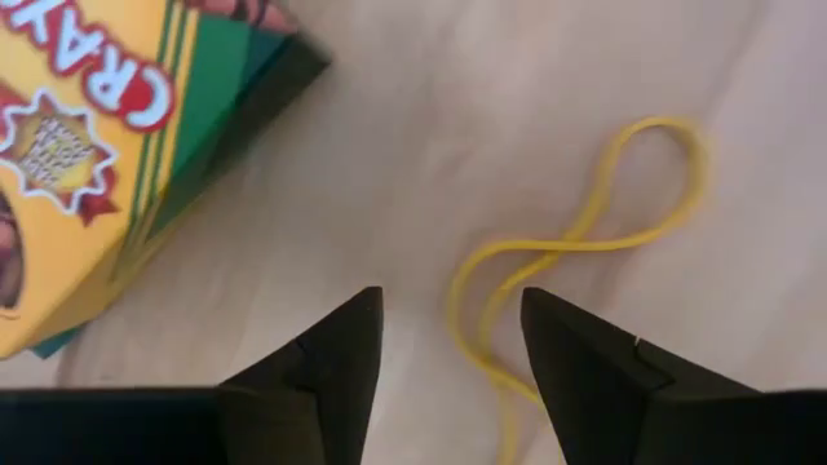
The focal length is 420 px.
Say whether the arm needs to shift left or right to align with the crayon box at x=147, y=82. left
